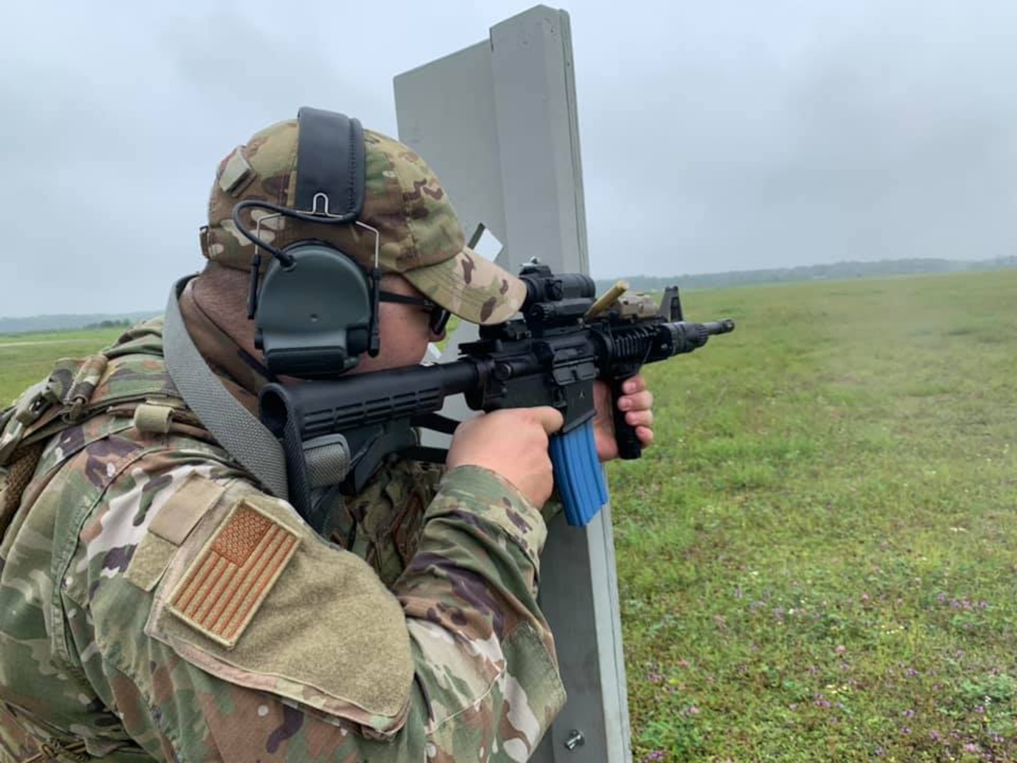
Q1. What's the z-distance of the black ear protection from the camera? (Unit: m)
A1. 0.83 metres

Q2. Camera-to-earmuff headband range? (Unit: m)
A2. 0.84 metres

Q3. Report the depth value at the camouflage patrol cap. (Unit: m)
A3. 0.87 metres

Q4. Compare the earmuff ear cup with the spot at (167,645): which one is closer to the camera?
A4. the spot at (167,645)

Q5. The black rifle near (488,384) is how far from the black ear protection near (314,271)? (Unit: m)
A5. 0.27 metres

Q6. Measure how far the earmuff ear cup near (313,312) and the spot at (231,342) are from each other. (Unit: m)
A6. 0.09 metres

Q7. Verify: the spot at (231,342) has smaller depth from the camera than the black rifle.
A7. yes

